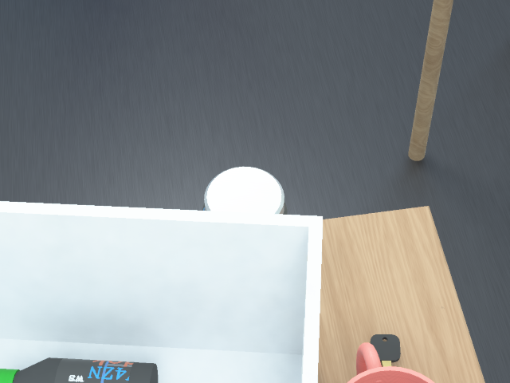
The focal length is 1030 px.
**Question:** For the log: distance between the spot at pixel (140, 305) and the key located at (386, 348)?
[A] 0.19 m
[B] 0.27 m
**Answer:** [A]

**Question:** For the log: distance between the spot at pixel (386, 292) and the spot at pixel (109, 65)?
[A] 1.17 m
[B] 1.99 m
[C] 3.38 m
[D] 5.74 m
**Answer:** [A]

**Question:** For the log: distance between the spot at pixel (178, 352) and the spot at pixel (95, 160)?
[A] 0.64 m
[B] 1.00 m
[C] 0.41 m
[D] 1.56 m
**Answer:** [B]

**Question:** For the log: distance between the spot at pixel (64, 13) and the spot at pixel (84, 135)?
[A] 0.15 m
[B] 0.32 m
[C] 0.07 m
[D] 0.68 m
**Answer:** [B]

**Question:** Tell which is farther away: the key located at (386, 348) or the spot at pixel (109, 65).
[A] the spot at pixel (109, 65)
[B] the key located at (386, 348)
**Answer:** [A]

**Question:** Tell me how far into the scene the spot at pixel (84, 135) sits, measured from the camera.
[A] 1.79 m
[B] 0.83 m
**Answer:** [A]

**Question:** Would you say the spot at pixel (140, 305) sits under 1.6 m away from the camera?
[A] No
[B] Yes
**Answer:** [B]

**Question:** How far does the spot at pixel (178, 352) lie from the point of view of this shot?
[A] 0.46 m
[B] 0.79 m
**Answer:** [B]

